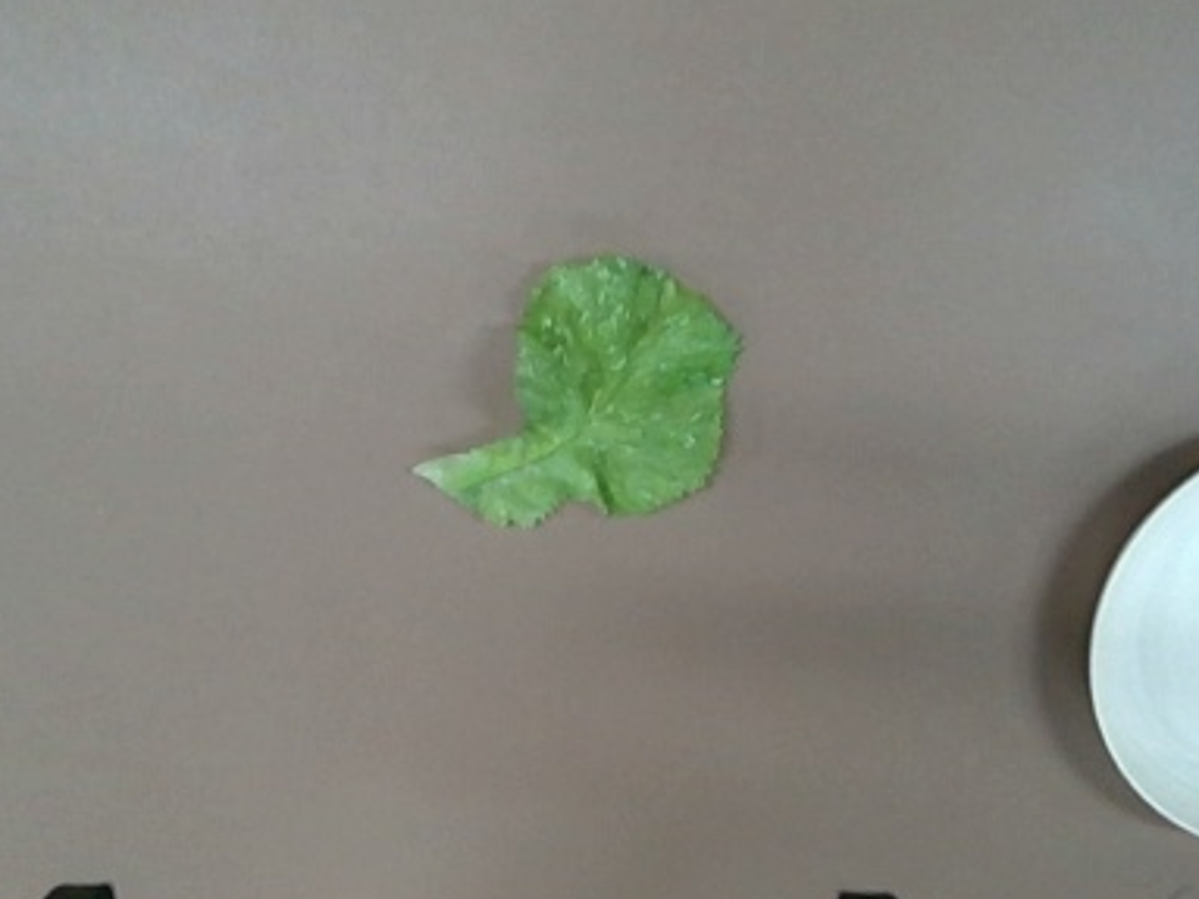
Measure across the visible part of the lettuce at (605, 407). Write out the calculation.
Actual span ≈ 14.4 cm
Edge pixels: (530, 527), (682, 286)
Span in pixels = √((682 − 530)² + (527 − 286)²) = 285 px
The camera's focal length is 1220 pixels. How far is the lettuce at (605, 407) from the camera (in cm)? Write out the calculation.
Distance from the camera = focal length × actual span ÷ span in pixels = 1220 × 14.4 ÷ 285 = 61.6 cm
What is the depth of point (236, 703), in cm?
65.1
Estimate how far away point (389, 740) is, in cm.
65.5
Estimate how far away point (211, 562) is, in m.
0.636
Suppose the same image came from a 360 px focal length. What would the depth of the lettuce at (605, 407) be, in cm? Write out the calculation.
Distance from the camera = focal length × actual span ÷ span in pixels = 360 × 14.4 ÷ 285 = 18.2 cm
